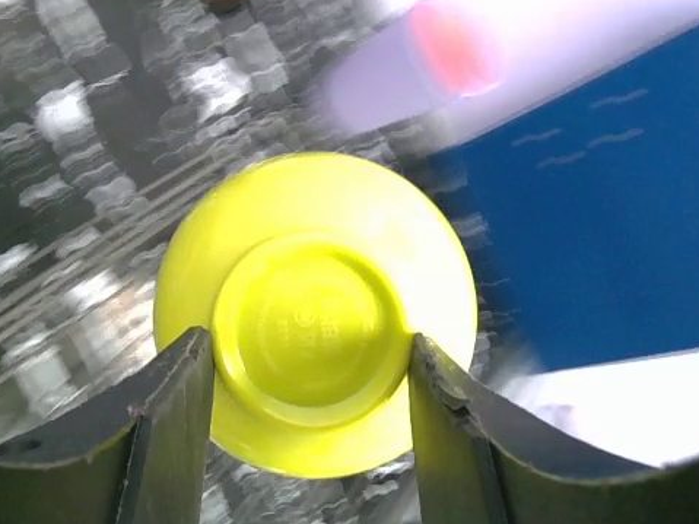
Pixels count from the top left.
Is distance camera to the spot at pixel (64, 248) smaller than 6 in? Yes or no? no
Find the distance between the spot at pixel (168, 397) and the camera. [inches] 3.8 in
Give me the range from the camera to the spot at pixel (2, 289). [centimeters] 28.6 cm
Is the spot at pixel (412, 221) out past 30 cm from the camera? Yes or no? no
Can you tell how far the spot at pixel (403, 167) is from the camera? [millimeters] 573 mm
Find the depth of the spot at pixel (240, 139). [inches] 16.8 in
